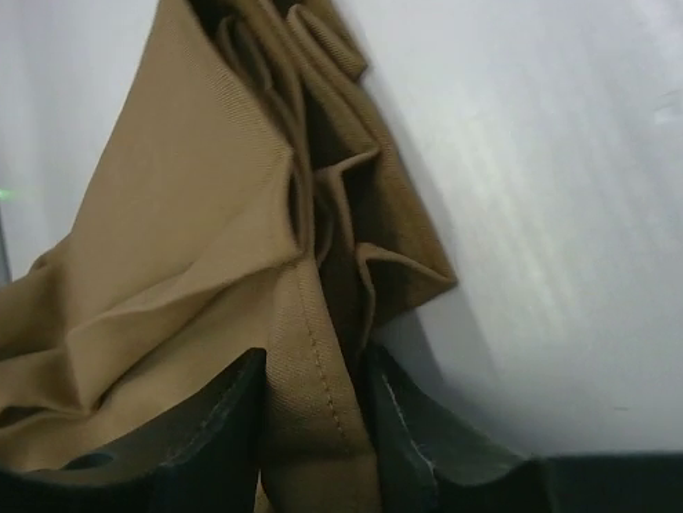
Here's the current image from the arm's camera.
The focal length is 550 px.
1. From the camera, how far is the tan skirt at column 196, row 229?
Around 6.8 inches
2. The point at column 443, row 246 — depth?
Around 5.1 inches
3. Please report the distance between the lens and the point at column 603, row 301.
Around 4.2 inches
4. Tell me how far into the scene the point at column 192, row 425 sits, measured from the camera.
Around 3.5 inches
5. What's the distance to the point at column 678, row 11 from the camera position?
Around 3.8 inches
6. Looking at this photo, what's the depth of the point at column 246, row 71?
Around 6.0 inches
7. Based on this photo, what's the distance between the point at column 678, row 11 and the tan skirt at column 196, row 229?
Around 5.2 inches
